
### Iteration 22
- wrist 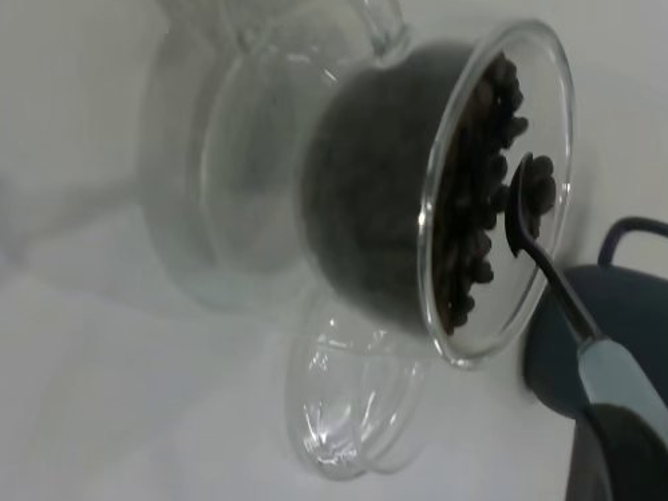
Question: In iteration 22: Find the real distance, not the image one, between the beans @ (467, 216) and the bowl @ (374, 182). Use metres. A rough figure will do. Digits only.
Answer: 0.04


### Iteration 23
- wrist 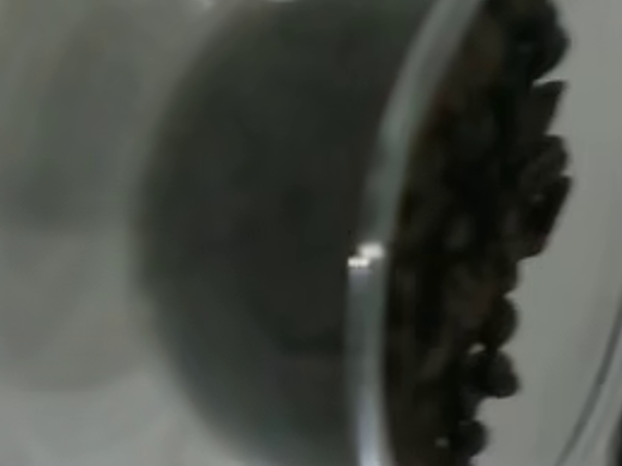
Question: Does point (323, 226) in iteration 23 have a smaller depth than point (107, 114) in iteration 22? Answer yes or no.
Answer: yes

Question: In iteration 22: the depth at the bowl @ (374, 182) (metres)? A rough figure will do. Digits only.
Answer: 0.19

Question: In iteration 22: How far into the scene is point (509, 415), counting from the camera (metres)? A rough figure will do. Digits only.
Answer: 0.47

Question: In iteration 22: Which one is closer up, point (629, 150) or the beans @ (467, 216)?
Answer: beans @ (467, 216)

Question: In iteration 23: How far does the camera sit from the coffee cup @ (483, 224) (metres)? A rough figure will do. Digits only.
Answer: 0.21

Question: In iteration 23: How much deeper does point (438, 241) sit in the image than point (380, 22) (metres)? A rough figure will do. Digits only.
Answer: 0.03

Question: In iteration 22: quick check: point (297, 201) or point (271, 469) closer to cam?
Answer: point (297, 201)

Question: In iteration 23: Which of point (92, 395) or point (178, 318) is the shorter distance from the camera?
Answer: point (178, 318)

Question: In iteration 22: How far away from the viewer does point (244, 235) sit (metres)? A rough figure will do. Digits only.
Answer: 0.26

